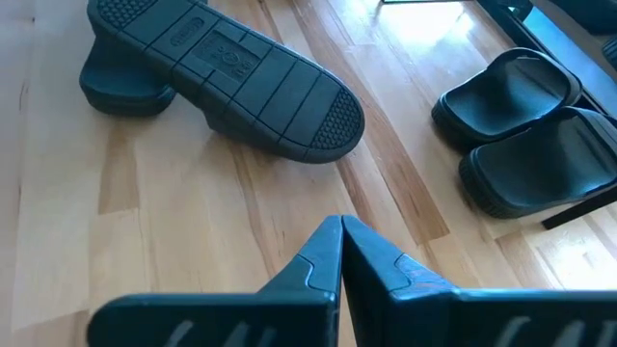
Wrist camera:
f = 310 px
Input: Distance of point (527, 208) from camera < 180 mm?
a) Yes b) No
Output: b
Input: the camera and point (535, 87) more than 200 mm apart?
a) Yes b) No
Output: a
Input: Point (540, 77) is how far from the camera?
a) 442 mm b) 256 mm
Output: a
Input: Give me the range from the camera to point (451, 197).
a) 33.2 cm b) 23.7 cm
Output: a
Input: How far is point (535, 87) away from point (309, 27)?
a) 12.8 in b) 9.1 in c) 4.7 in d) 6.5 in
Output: a
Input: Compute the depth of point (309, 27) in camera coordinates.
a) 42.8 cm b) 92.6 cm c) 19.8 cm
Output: a
